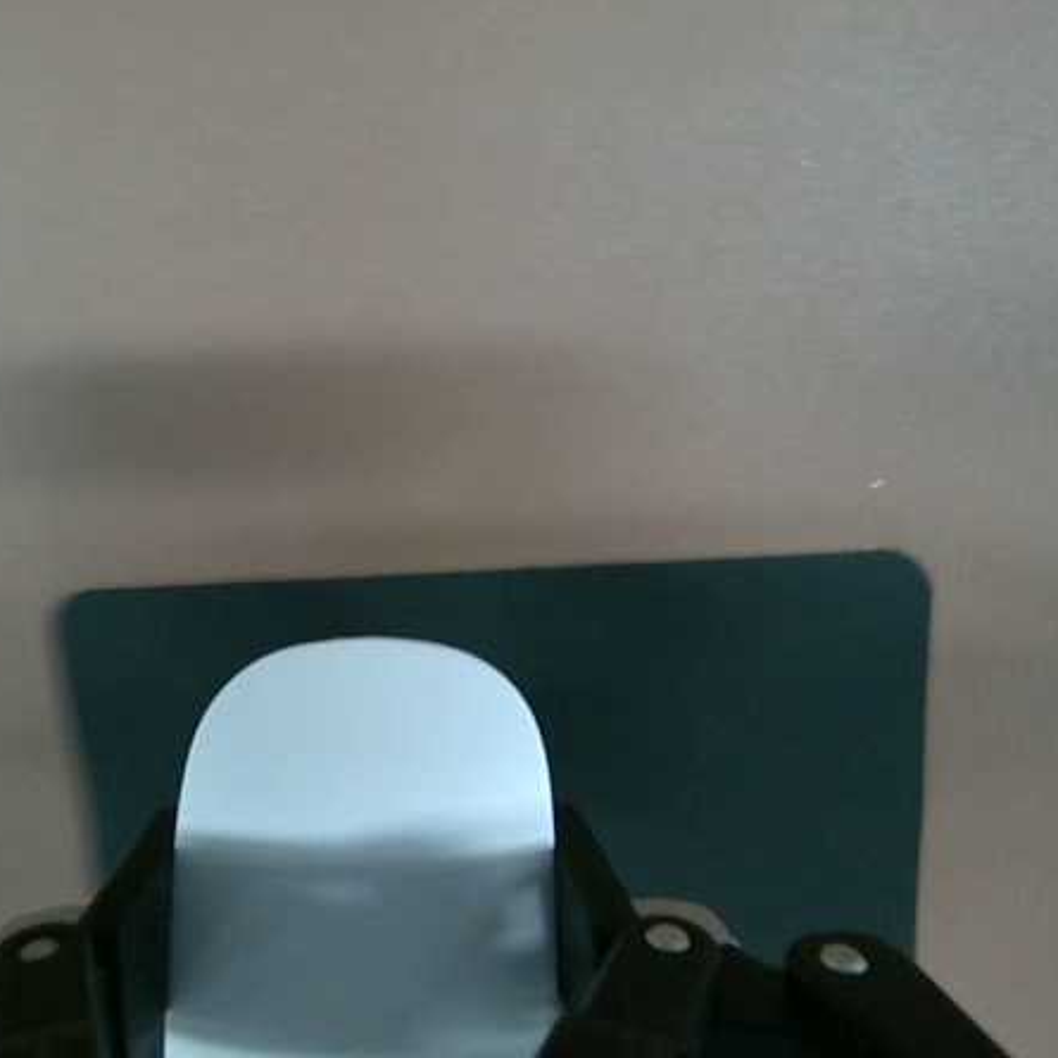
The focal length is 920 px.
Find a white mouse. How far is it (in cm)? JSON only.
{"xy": [364, 833], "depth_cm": 13.5}
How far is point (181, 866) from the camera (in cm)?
13.5
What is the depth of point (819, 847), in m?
0.225
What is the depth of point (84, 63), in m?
0.197
